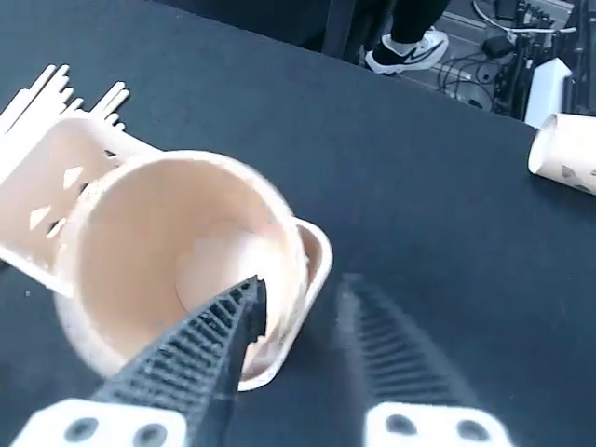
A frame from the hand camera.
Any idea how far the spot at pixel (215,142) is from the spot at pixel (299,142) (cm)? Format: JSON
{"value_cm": 7.6}

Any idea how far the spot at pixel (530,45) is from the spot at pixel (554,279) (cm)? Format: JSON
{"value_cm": 114.3}

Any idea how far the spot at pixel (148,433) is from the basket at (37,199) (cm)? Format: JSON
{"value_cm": 18.1}

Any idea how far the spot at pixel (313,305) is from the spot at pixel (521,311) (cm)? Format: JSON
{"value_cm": 15.8}

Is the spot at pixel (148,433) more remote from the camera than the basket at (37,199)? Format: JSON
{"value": false}

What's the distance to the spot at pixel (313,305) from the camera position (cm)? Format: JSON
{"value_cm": 32.7}

